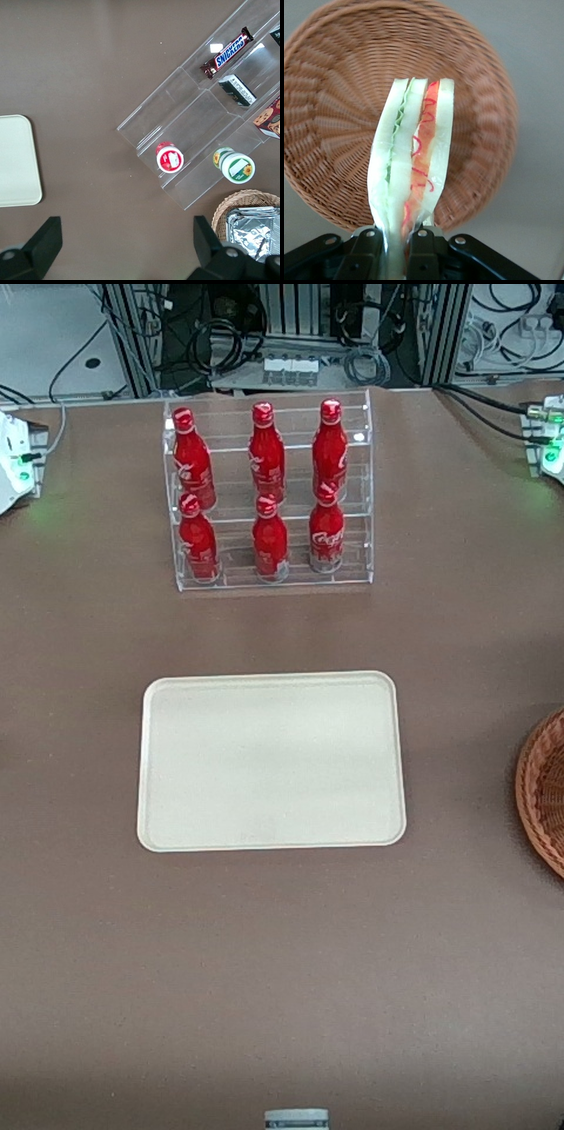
nearest to cam (the round reddish-brown basket at x=326, y=134|the sandwich at x=410, y=164): the sandwich
lens-to-surface at x=296, y=265 distance: 9 cm
the surface at x=301, y=78 vs the surface at x=329, y=177 farther: the surface at x=329, y=177
the surface at x=420, y=158 or the surface at x=380, y=24 in front: the surface at x=420, y=158
camera depth of the surface at x=480, y=225: 34 cm
depth reading for the surface at x=497, y=131: 26 cm
range the sandwich at x=410, y=164 to the round reddish-brown basket at x=326, y=134: 22 cm
